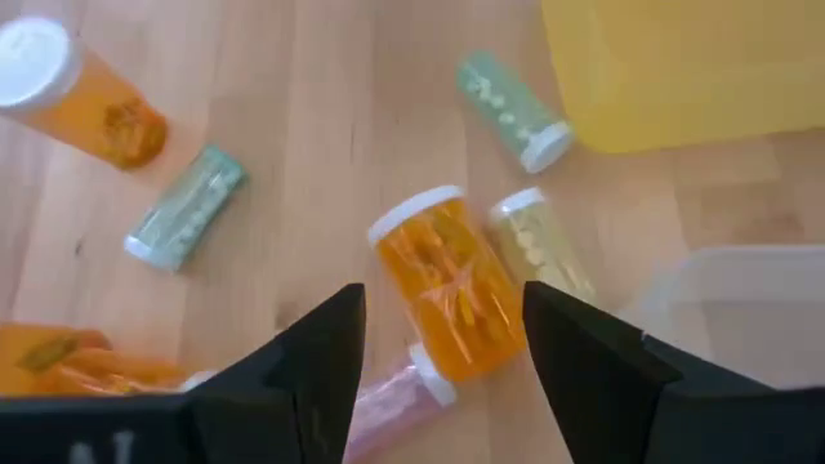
The horizontal direction the orange bottle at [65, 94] must move in the image to reach the yellow bin at [700, 85] is right.
If the orange bottle were picked up and set down at the slim teal vial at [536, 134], it would have traveled across the image to the right.
